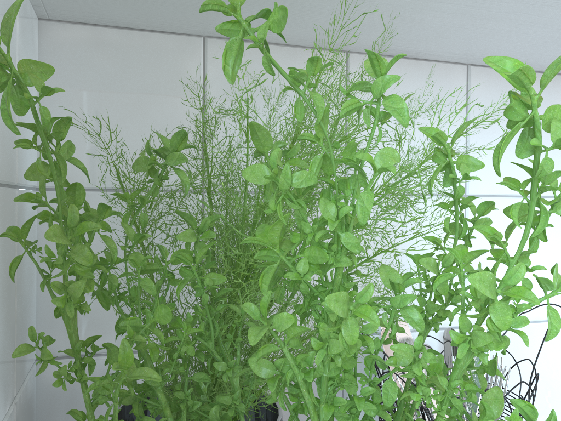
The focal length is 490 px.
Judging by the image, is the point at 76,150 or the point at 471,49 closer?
the point at 76,150

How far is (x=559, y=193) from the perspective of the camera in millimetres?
732

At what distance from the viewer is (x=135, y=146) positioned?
21.9 inches

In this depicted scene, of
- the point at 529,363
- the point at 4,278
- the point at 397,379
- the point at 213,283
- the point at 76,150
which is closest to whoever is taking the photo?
the point at 213,283

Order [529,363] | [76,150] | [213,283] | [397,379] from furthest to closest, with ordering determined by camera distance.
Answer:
[529,363] > [397,379] > [76,150] > [213,283]

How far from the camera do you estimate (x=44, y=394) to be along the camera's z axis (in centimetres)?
53

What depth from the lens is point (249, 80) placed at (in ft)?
1.95

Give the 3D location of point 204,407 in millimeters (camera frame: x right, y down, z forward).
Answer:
(-26, 88, 210)

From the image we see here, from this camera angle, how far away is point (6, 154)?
1.26ft

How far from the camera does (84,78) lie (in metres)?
0.54

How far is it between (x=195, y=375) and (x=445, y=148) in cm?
14

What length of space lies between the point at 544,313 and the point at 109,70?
0.70m

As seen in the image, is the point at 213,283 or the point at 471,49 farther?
the point at 471,49

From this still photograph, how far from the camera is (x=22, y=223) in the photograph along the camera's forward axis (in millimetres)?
447

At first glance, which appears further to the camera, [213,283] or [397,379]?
[397,379]

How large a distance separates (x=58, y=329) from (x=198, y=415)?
39 centimetres

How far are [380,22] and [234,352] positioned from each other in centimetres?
38

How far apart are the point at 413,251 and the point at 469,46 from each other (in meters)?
0.27

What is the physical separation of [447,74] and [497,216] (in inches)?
8.4

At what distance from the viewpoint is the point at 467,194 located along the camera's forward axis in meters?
0.69

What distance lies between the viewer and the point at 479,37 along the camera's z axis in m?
0.57

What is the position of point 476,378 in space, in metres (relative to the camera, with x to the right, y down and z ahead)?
(0.26, 0.21, 0.60)

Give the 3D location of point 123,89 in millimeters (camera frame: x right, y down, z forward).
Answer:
(-162, -131, 553)
